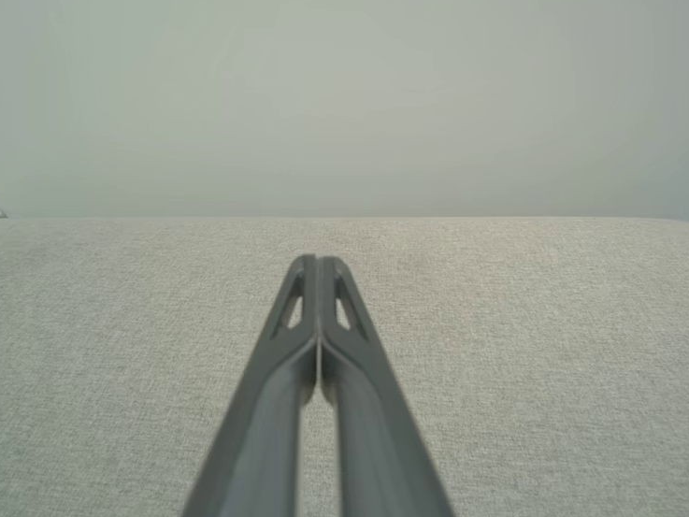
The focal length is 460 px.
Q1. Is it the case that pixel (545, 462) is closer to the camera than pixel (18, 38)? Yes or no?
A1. yes

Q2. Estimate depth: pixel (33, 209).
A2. Roughly 76.4 centimeters.

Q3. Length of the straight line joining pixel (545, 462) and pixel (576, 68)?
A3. Close to 49.2 centimeters.

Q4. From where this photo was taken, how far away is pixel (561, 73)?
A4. That's 56.3 centimeters.

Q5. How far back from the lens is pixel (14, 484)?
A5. 22.7 centimeters from the camera.

